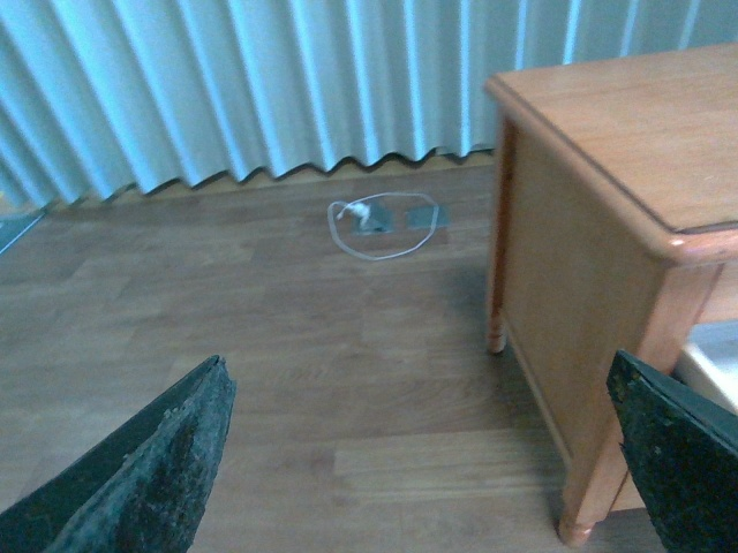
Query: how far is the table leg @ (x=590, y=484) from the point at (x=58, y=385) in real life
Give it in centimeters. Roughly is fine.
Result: 106
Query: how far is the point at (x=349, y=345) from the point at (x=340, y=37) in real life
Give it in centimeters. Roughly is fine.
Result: 102
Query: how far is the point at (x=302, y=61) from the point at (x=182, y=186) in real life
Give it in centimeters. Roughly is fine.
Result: 72
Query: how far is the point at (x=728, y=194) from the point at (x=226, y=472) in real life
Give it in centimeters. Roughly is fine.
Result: 79
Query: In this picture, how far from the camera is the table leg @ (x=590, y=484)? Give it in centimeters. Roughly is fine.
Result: 51
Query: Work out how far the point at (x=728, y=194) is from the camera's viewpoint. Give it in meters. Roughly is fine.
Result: 0.32
